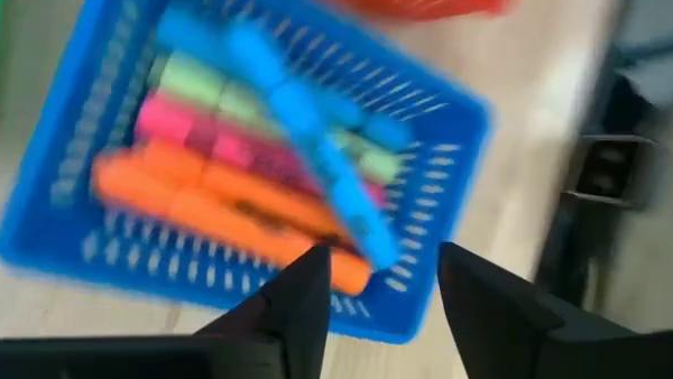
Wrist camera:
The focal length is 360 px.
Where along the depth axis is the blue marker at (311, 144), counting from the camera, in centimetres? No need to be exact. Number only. 15
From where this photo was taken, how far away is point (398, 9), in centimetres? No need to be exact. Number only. 18
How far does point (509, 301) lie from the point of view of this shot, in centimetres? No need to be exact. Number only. 7
